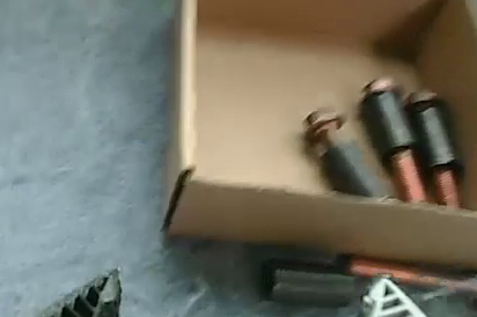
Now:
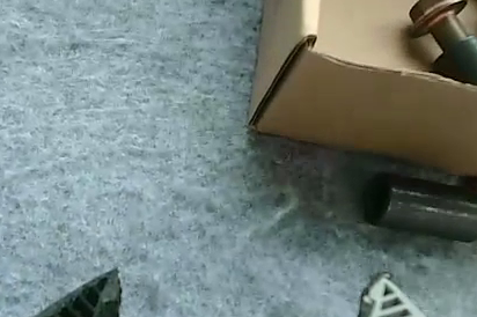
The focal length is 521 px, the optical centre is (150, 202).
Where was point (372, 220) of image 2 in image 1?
[267, 297]
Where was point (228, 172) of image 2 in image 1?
[149, 269]
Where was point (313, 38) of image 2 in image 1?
[191, 169]
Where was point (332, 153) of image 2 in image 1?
[232, 245]
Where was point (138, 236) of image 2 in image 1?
out of view
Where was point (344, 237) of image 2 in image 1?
[249, 313]
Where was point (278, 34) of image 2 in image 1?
[173, 159]
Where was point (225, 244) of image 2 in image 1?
out of view
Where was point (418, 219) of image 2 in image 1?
[300, 290]
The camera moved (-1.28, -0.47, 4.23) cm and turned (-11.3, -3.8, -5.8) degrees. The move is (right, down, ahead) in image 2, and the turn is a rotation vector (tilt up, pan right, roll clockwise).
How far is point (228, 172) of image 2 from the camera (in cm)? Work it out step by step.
In image 1: (149, 269)
Lens distortion: small
Without the rotation = (149, 269) rotated by (11.3, 3.8, 5.8) degrees = (182, 167)
Shift in x = 182 - 228 = -46 px
Pixels from centre = 182 - 150 = 32 px
Depth = (focal length * move right - pixels from centre * move ahead) / shift = (521 * (-1.28) - 32 * 4.23) / (-46) = (-666.88 - 135.36) / (-46) = -802.24 / (-46) = 17.4 cm
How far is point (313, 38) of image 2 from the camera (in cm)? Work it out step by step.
In image 1: (191, 169)
Lens distortion: small
Without the rotation = (191, 169) rotated by (11.3, 3.8, 5.8) degrees = (237, 69)
Shift in x = 237 - 313 = -76 px
Pixels from centre = 237 - 150 = 87 px
Depth = (focal length * move right - pixels from centre * move ahead) / shift = (521 * (-1.28) - 87 * 4.23) / (-76) = (-666.88 - 368.01) / (-76) = -1034.89 / (-76) = 13.6 cm
